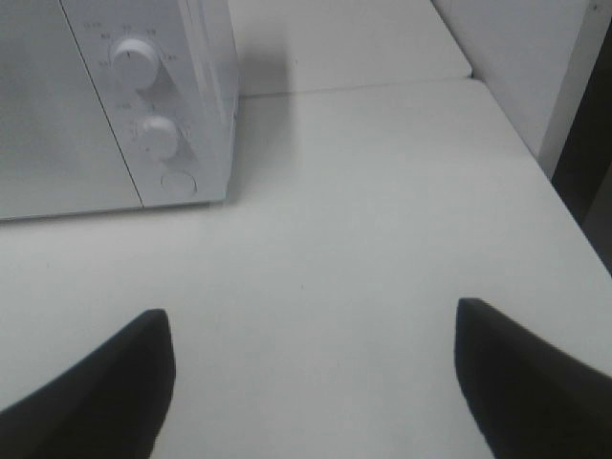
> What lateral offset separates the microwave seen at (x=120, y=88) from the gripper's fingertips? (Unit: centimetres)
16.3 cm to the left
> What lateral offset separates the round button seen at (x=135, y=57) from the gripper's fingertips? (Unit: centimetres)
13.7 cm to the left
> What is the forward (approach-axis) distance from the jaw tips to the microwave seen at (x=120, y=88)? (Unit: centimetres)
35.4 cm
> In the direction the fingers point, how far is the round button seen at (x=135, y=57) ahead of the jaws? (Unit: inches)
12.9 in
